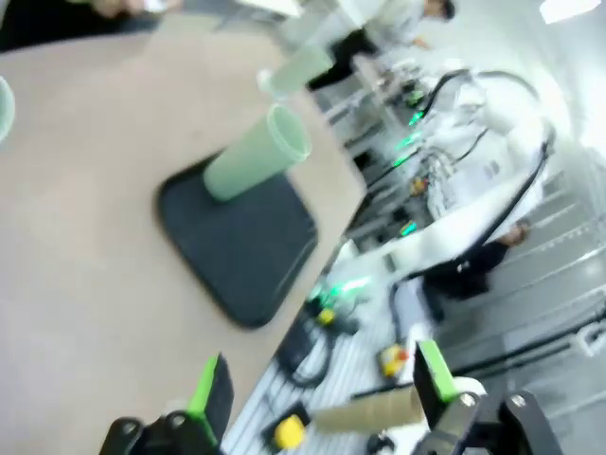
I'm trying to tell which is farther from the camera, point (485, 191) or point (465, 230).
point (485, 191)
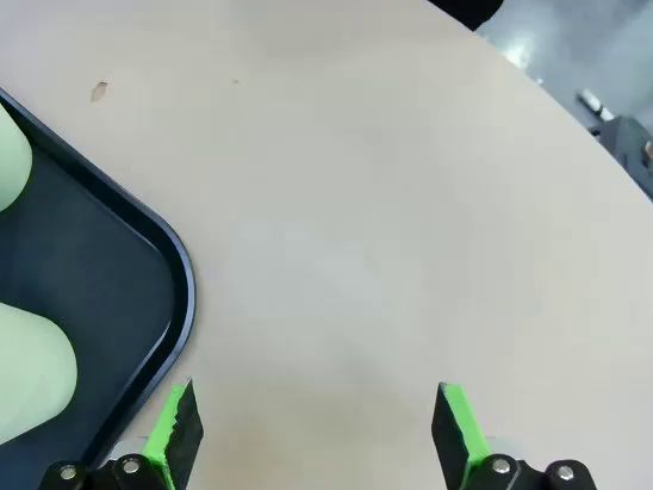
I'm trying to tell which is farther from the camera, point (621, 187) or point (60, 364).
point (621, 187)
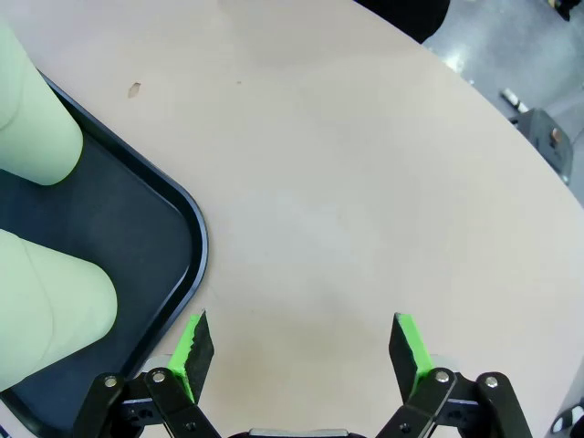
I'm trying to tell which is farther from the camera, point (392, 247) or point (78, 336).
point (392, 247)
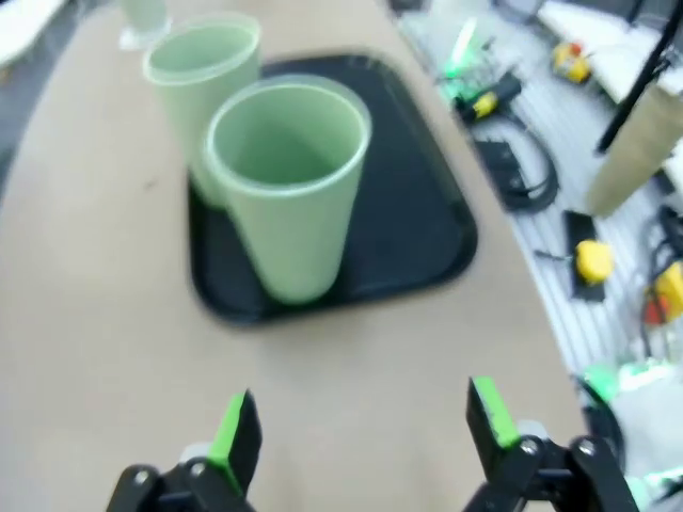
I'm trying to tell which is farther from the camera, point (164, 306) or point (584, 74).
point (584, 74)
